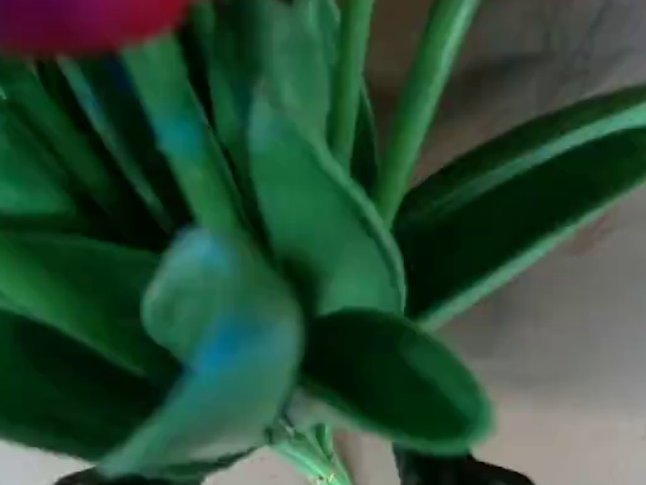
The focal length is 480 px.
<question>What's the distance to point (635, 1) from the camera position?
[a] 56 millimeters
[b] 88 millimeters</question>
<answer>b</answer>
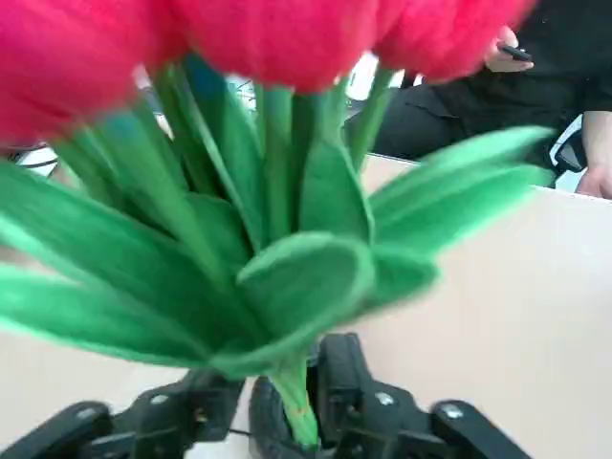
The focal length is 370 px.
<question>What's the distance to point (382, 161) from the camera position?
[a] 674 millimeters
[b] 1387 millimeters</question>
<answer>a</answer>
